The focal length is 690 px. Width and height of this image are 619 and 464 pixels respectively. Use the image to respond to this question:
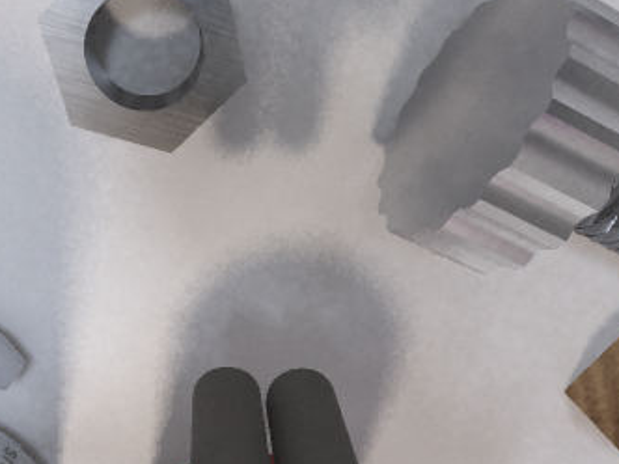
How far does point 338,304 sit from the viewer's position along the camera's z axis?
15.8 centimetres

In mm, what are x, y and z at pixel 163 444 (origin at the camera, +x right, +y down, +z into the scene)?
(-36, 52, 163)

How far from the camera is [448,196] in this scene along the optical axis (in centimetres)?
11.3

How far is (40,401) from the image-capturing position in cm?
15.3

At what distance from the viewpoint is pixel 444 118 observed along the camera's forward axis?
0.12 metres

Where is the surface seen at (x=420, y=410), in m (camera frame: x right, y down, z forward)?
(0.026, 0.044, 0.173)

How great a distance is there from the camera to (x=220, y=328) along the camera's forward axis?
0.15 metres

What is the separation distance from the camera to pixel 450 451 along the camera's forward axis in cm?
17.9

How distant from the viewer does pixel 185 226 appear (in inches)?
5.71

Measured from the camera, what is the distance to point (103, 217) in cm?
14.1
